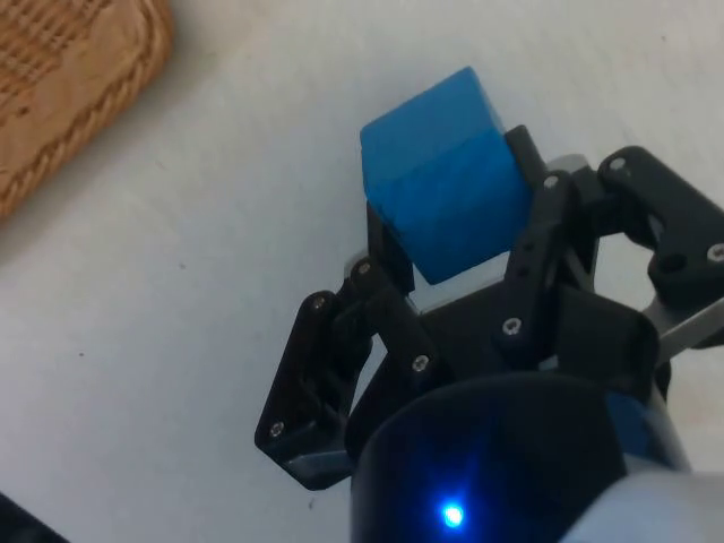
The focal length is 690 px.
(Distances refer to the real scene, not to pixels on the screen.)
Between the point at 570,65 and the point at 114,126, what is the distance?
0.802ft

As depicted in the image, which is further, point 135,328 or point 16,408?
point 16,408

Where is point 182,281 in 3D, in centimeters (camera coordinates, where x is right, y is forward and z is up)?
(-11.7, 44.3, 0.2)

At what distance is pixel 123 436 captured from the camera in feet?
1.751

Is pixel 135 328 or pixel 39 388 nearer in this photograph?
pixel 135 328

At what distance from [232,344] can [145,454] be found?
143 mm

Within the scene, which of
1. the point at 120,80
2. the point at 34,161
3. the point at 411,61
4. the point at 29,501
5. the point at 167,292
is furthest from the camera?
the point at 29,501

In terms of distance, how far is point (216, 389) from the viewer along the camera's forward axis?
0.500 m

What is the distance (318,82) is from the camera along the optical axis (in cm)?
36.1

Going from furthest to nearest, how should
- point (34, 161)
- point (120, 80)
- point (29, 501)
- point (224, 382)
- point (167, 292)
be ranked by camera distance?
point (29, 501) > point (224, 382) > point (167, 292) > point (34, 161) > point (120, 80)

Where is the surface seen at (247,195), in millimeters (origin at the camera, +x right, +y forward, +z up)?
(-69, 403, 52)

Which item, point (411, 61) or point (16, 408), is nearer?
point (411, 61)

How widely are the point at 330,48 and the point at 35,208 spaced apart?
20.5cm

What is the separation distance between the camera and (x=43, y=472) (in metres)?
0.565

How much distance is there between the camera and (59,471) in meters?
0.563

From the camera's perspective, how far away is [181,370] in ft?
1.607

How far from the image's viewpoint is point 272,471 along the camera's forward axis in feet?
1.808

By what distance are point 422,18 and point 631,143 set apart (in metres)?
0.132

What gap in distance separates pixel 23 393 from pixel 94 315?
10.4cm

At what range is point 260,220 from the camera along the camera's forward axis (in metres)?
0.413

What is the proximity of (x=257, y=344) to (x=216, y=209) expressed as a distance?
0.107m

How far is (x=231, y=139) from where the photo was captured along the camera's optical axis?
0.383m

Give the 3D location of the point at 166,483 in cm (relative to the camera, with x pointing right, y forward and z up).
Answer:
(-16.1, 56.6, -16.4)
